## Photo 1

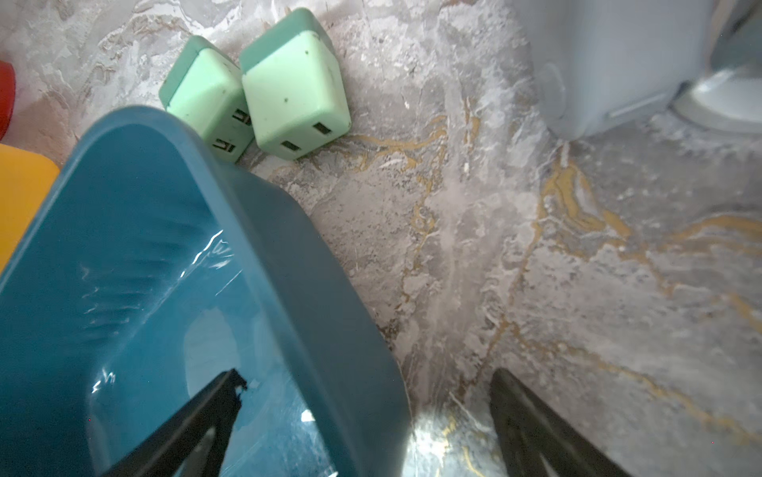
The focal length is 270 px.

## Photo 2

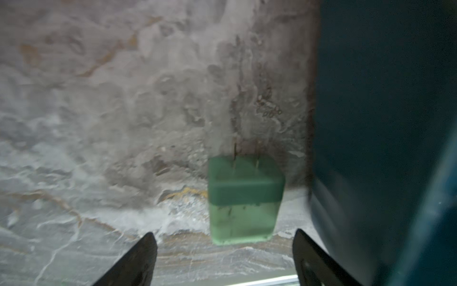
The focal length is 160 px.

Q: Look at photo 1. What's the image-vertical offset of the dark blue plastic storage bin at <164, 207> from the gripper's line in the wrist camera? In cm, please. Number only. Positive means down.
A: -4.1
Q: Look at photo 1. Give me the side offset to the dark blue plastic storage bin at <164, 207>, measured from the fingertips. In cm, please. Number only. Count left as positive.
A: 10.1
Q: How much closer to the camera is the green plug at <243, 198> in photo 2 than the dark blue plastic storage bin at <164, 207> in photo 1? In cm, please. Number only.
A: 4.9
